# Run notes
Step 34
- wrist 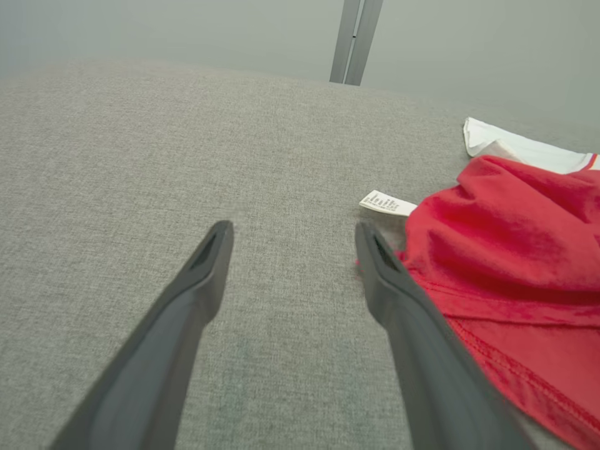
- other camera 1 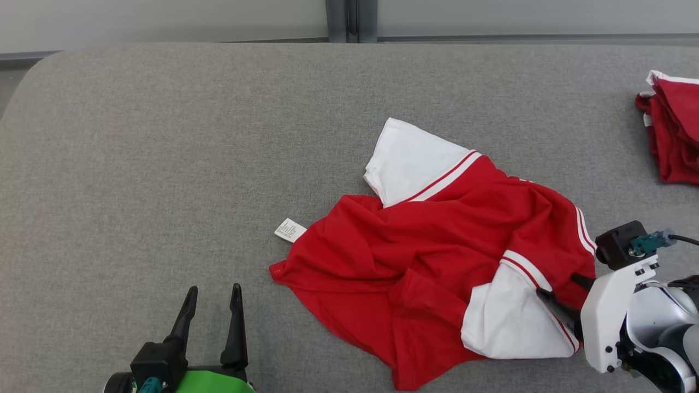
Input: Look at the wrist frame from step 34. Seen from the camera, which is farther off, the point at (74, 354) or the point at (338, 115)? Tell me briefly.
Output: Probably the point at (338, 115).
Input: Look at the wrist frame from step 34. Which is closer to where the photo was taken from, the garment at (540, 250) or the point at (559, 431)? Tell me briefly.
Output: It's the point at (559, 431).
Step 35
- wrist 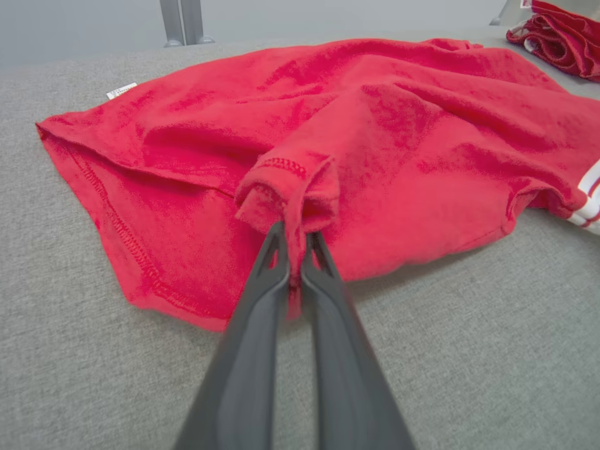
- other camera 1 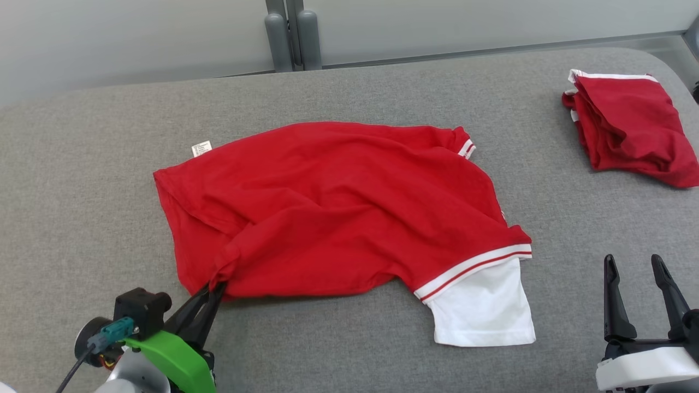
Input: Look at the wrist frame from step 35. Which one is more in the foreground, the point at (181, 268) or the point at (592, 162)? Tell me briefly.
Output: The point at (181, 268) is nearer the lens.
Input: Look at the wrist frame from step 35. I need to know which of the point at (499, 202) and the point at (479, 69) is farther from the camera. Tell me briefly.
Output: It's the point at (479, 69).
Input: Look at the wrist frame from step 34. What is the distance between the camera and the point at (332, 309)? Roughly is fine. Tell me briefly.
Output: The point at (332, 309) sits about 16 cm away.
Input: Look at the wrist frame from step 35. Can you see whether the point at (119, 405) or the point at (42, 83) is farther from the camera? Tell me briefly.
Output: Probably the point at (42, 83).
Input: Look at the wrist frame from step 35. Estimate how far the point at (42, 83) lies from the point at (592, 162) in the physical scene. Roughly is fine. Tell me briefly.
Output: About 46 cm, straight-line.
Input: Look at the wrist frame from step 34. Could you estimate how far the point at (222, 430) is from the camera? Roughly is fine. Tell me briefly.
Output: I'd estimate 13 cm.
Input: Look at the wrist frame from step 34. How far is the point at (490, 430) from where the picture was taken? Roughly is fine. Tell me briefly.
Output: About 5 cm.
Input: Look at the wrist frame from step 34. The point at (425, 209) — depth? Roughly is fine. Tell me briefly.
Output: The camera is 19 cm from the point at (425, 209).
